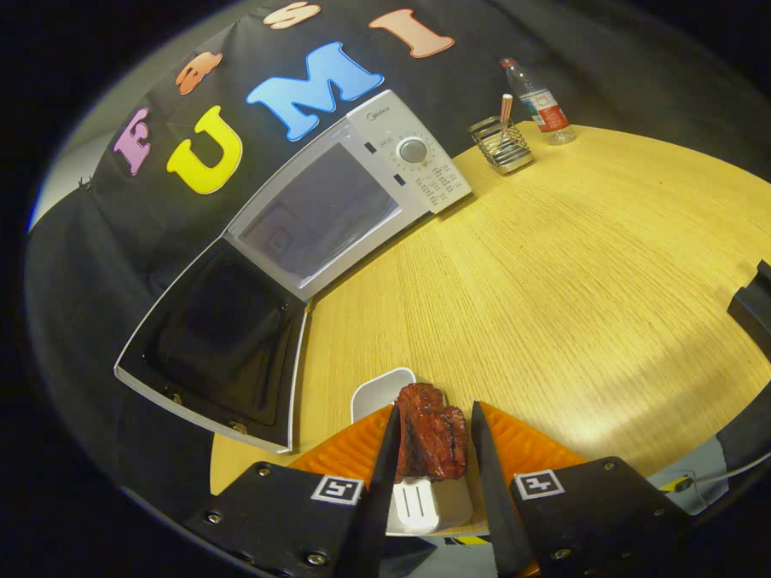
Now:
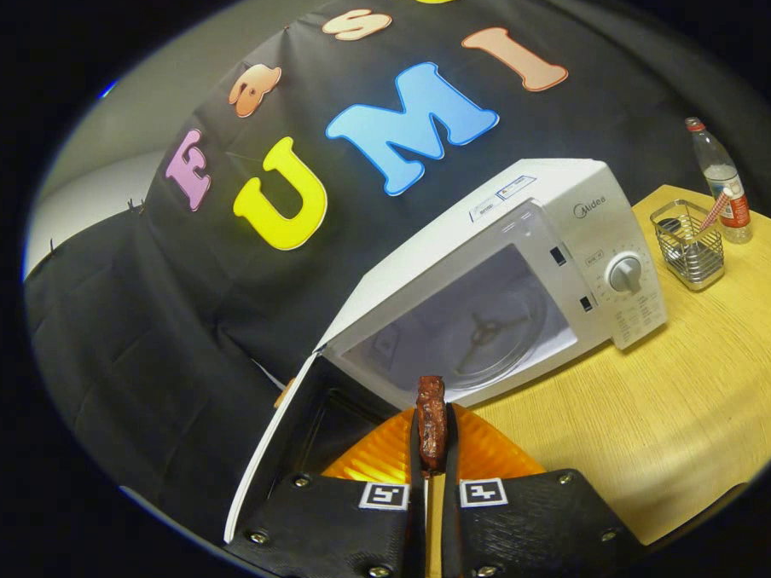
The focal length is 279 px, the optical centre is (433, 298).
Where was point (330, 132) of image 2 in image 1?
[249, 99]
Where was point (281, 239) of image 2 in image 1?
[204, 185]
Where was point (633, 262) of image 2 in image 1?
[417, 143]
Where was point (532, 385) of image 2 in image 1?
[376, 253]
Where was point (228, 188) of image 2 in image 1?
[164, 151]
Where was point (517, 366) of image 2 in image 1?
[361, 237]
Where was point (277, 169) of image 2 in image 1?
[205, 130]
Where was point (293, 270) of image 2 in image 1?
[213, 210]
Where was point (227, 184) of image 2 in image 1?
[163, 148]
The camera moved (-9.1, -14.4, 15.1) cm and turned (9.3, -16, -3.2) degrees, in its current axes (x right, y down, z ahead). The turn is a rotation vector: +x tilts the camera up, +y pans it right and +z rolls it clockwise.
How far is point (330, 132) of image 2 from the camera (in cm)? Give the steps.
Same point in image 1: (249, 99)
Lens distortion: too large to triangulate
Depth by eye: about 55.0 cm
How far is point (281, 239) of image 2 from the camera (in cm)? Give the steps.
Same point in image 1: (204, 185)
Lens distortion: too large to triangulate
Depth by eye: about 69.6 cm
